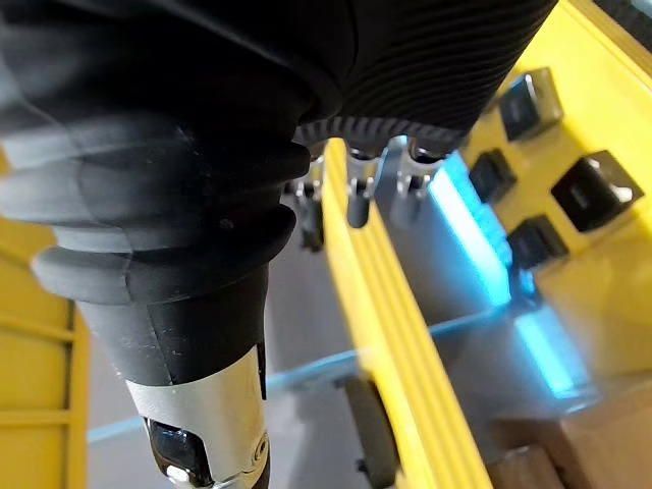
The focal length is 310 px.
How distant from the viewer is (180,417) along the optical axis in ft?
0.283

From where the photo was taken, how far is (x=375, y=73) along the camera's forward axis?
2.91 inches

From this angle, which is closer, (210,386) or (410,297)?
(210,386)

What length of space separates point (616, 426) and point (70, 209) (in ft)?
2.097

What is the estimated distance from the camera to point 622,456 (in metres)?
0.410

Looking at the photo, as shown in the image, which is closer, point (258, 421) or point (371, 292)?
point (258, 421)

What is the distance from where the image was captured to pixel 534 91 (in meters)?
0.579

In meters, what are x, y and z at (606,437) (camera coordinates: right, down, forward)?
(0.398, 0.248, 0.422)

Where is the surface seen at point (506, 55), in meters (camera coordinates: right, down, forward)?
(0.044, -0.048, 0.073)

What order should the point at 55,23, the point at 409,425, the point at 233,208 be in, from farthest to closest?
1. the point at 409,425
2. the point at 233,208
3. the point at 55,23

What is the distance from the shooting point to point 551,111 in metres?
0.561

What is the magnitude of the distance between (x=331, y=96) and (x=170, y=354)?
2.74 inches

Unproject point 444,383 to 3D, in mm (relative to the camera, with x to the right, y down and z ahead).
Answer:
(141, 141, 350)

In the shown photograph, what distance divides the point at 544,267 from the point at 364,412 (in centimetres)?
53.5

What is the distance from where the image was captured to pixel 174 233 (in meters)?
0.056

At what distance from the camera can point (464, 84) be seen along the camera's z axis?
8.0 cm

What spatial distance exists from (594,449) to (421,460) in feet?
0.994

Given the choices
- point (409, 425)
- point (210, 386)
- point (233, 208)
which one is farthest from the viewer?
point (409, 425)

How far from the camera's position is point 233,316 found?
73 mm

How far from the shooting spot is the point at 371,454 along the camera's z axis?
41.3cm

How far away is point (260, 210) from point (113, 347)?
0.046 metres

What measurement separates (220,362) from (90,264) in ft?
0.129

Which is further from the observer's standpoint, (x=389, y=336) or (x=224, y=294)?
(x=389, y=336)
